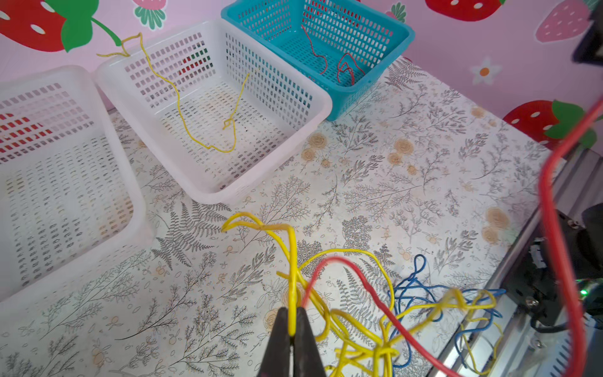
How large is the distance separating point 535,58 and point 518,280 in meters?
0.437

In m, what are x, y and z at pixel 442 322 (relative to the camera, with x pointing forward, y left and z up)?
(0.309, -0.221, -0.171)

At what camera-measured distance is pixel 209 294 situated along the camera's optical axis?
0.316m

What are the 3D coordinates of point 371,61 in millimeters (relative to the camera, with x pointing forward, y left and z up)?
(519, -194, 316)

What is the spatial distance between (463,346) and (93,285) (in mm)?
547

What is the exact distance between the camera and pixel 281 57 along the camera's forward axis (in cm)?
39.2

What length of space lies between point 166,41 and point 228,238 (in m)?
0.377

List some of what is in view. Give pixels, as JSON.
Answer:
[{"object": "red cable", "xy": [372, 292]}, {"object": "yellow wire", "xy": [189, 133]}, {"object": "yellow cable", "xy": [294, 261]}]

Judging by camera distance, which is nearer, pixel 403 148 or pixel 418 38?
pixel 403 148

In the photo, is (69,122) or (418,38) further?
(418,38)

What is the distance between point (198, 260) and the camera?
0.335 m

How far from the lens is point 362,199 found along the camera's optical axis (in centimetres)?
38.9

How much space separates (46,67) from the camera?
382mm

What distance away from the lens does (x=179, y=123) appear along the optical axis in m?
0.444

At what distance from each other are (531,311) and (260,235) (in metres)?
0.421

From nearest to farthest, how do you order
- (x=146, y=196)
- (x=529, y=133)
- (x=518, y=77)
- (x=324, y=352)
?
(x=324, y=352), (x=146, y=196), (x=518, y=77), (x=529, y=133)

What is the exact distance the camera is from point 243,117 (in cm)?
45.7

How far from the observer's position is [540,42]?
1.402 feet
